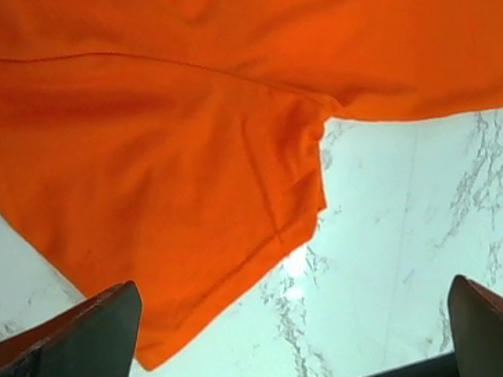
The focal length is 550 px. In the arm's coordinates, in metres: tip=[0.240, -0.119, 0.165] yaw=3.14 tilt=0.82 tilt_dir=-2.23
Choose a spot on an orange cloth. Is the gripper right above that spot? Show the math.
Orange cloth: pixel (128, 60)
Where the gripper would land: (127, 194)
Offset right in the image ≈ 0.005 m
Offset up in the image ≈ 0.065 m
Image right, in the arm's axes = (cos(yaw), sin(yaw)) = (cos(3.14), sin(3.14)) = (-1.000, 0.002)
Image up, in the arm's axes = (-sin(yaw), cos(yaw)) = (-0.002, -1.000)
Move = offset right * image right + offset up * image up = 0.005 * (-1.000, 0.002) + 0.065 * (-0.002, -1.000) = (-0.005, -0.065) m
Target = tip + move = (0.240, -0.119) + (-0.005, -0.065) = (0.235, -0.184) m
Length of the move = sqrt((-0.005)^2 + (-0.065)^2) = 0.065 m
Lined up (within 0.02 m)? 0.065 >= 0.02, so no
